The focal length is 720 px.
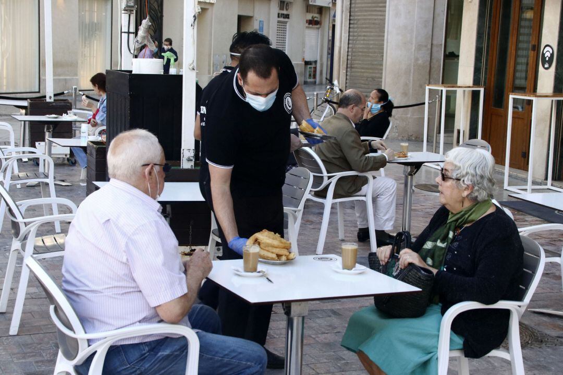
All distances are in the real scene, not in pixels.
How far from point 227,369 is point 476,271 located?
3.76ft

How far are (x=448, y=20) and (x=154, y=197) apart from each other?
12.6 metres

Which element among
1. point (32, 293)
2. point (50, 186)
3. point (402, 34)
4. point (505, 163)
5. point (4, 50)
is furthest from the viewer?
point (4, 50)

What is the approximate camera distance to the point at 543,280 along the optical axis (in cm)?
594

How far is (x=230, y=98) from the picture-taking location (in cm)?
360

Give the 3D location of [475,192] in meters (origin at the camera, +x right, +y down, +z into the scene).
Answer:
(0.88, 0.02, 3.29)

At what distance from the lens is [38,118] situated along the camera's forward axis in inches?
380

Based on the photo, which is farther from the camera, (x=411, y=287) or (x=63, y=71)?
(x=63, y=71)

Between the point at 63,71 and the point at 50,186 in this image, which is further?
the point at 63,71

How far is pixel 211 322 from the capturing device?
3.28 meters

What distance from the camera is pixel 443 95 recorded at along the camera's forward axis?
1125 cm

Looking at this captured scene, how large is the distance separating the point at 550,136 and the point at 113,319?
861 cm

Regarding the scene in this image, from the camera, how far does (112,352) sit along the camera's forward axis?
2641 mm

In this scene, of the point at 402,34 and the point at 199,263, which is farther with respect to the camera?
the point at 402,34

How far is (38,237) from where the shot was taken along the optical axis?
491 centimetres

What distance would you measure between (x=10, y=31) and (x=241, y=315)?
19.7 meters

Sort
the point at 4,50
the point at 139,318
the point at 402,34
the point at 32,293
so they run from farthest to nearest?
the point at 4,50 → the point at 402,34 → the point at 32,293 → the point at 139,318

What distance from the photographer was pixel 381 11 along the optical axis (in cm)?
1620

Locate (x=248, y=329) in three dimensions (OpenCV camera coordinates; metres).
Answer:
(-0.18, 0.77, 3.93)

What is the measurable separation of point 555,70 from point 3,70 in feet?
54.6

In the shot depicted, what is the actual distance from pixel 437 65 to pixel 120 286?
13.1 m

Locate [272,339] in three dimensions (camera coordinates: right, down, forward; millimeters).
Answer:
(-53, 937, 4473)

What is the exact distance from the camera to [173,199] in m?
4.55
